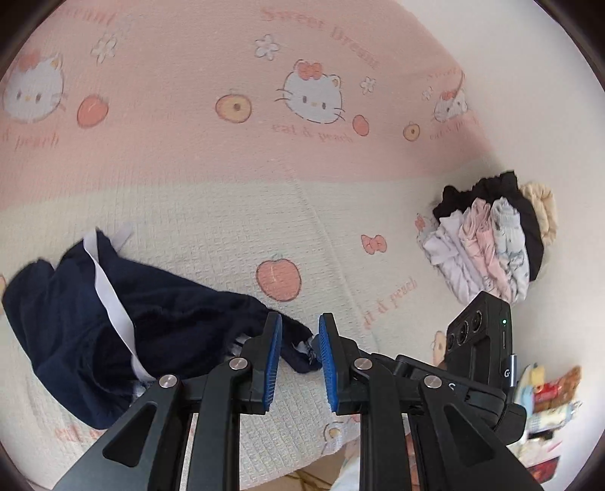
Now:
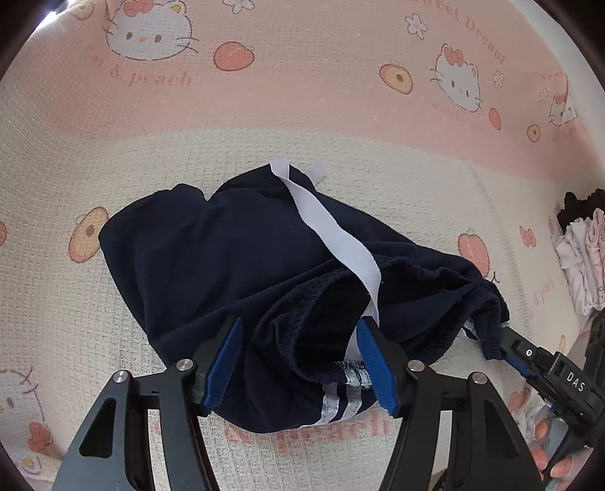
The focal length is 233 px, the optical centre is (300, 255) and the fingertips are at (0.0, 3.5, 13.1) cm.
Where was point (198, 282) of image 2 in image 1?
[48, 328]
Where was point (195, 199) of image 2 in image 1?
[45, 272]
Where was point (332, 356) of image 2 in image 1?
[127, 377]
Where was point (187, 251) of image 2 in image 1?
[41, 309]
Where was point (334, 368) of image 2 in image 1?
[128, 385]
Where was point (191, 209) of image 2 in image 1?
[41, 280]
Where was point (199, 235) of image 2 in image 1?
[47, 299]
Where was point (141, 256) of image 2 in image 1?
[23, 315]
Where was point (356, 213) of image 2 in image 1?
[142, 268]
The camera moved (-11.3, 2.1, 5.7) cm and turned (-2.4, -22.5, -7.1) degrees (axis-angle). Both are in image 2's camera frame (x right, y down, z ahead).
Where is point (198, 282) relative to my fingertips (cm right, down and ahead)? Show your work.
In image 1: (48, 328)
Lens distortion: too large to triangulate
Depth ≈ 11.7 cm
Right of the camera ≈ -5.5 cm
Down from the camera ≈ 1.4 cm
Offset = (right, down, depth) − fingertips = (-5.5, 1.4, 11.7) − (0.0, 3.5, 13.1) = (-5.5, -2.1, -1.4) cm
If I closed now, would that point be between the fingertips? no
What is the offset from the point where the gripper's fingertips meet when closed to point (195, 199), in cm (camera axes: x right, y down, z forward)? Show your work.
In image 1: (45, 272)
Lens distortion: large, but it has little effect on this depth
Without the rotation = (45, 272) rotated by (2.4, 22.5, 7.1) degrees = (191, 240)
Parallax in y = 240 − 199 = 41 px
Pixels from centre = 240 − 255 = -15 px
Depth = (focal length × move down − pixels from centre × move ahead) ÷ parallax = (233 × 2.1 − (-15) × 5.7) ÷ 41 = (489.3 − (-85.5)) ÷ 41 = 574.8 ÷ 41 = 14.0 cm
Right of the camera ≈ -6.9 cm
Down from the camera ≈ -3.7 cm
Offset = (right, down, depth) − fingertips = (-6.9, -3.7, 14.0) − (0.0, 3.5, 13.1) = (-6.9, -7.2, 0.9) cm
If I closed now, would that point be between the fingertips? no
